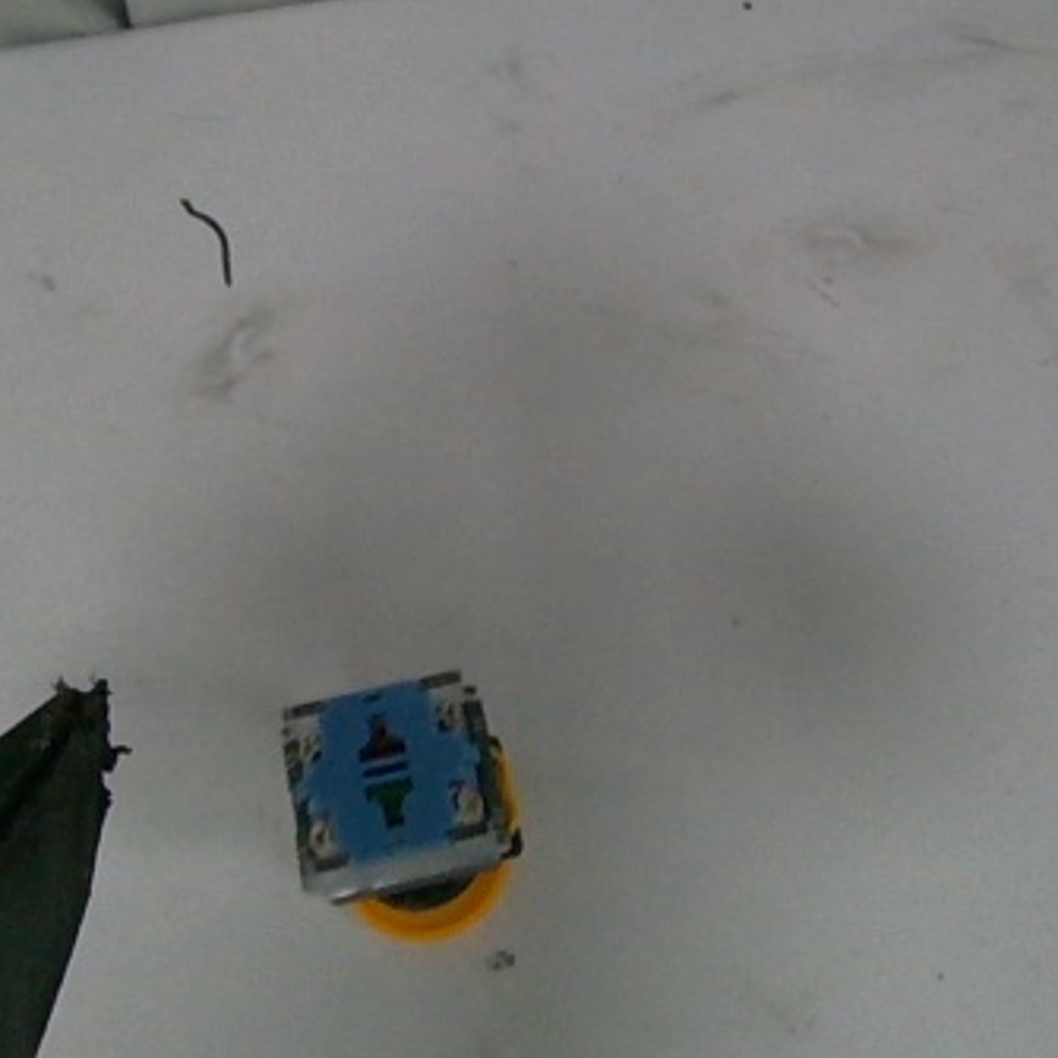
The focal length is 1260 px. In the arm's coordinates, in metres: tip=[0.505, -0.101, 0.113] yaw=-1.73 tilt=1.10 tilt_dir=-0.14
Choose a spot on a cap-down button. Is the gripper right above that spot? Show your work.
Cap-down button: at (393, 791)
Where the gripper would land: (555, 1035)
Offset right in the image ≈ -0.029 m
Offset up in the image ≈ 0.028 m
Image right, in the arm's axes = (cos(yaw), sin(yaw)) = (cos(-1.73), sin(-1.73)) = (-0.159, -0.987)
Image up, in the arm's axes = (-sin(yaw), cos(yaw)) = (0.987, -0.159)
Move = offset right · image right + offset up · image up = -0.029 · (-0.159, -0.987) + 0.028 · (0.987, -0.159) = (0.032, 0.024) m
New position = tip + move = (0.505, -0.101) + (0.032, 0.024) = (0.537, -0.077) m
Distance to move = √(0.032² + 0.024²) = 0.040 m
Lined up (within 0.02 m)? 0.040 ≥ 0.02, so no
